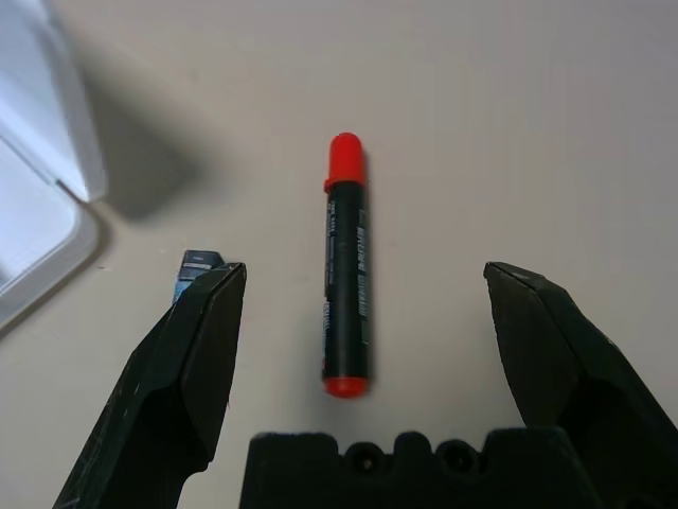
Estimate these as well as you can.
true width of the red marker at (346, 266):
19 mm
